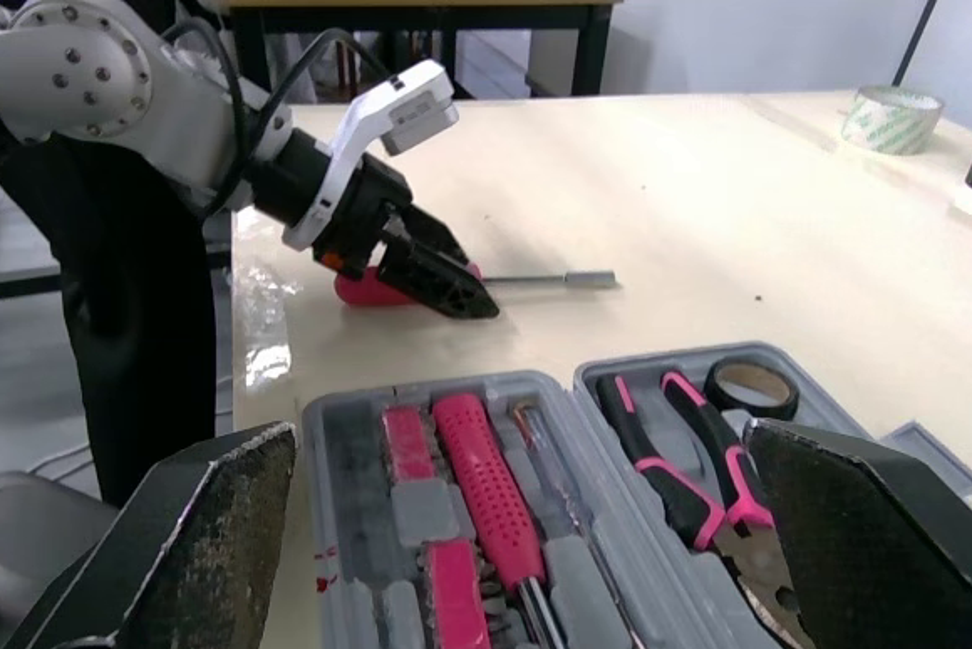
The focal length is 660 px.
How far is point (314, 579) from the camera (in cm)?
24.2
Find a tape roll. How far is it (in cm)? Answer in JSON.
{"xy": [892, 118], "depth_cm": 58.4}
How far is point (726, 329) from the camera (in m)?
0.370
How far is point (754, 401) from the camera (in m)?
0.300
